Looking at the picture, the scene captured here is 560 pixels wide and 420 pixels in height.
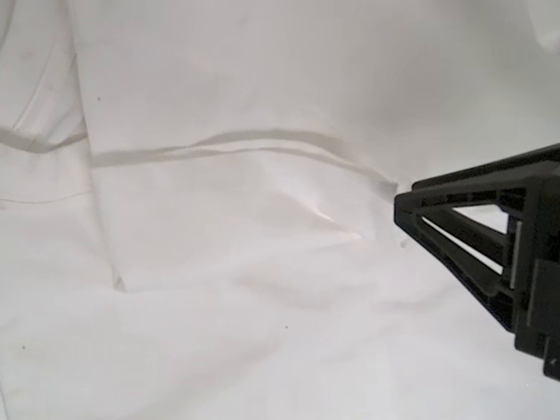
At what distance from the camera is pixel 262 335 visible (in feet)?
1.029

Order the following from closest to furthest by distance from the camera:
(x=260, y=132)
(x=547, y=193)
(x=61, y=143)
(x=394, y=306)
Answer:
(x=547, y=193) → (x=61, y=143) → (x=260, y=132) → (x=394, y=306)

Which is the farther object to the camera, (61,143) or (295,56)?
(295,56)

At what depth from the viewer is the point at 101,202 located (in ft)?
0.933

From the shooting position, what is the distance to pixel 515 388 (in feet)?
1.249

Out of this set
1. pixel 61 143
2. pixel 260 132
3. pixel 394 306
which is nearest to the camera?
pixel 61 143

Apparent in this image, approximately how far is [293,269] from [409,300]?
3.43 inches

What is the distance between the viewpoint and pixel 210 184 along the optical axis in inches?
12.09

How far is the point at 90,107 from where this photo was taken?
28.5cm

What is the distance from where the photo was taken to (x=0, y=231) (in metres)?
0.265

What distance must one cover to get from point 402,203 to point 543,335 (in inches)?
3.49

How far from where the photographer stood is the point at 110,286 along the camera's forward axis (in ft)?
0.931

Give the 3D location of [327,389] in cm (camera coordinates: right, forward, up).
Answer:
(3.0, 32.8, -10.9)

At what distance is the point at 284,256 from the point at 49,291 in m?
0.137

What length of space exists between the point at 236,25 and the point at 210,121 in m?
0.057

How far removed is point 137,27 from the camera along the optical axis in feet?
0.973

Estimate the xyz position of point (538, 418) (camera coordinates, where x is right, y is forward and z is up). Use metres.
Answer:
(0.194, 0.388, -0.147)

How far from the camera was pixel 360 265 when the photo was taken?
1.116 feet

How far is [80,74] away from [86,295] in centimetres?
11.3

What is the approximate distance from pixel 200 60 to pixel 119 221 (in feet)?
0.330

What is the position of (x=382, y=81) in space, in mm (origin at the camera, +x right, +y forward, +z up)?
(67, 353, 79)

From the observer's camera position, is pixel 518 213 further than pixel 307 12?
No

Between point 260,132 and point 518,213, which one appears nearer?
point 518,213
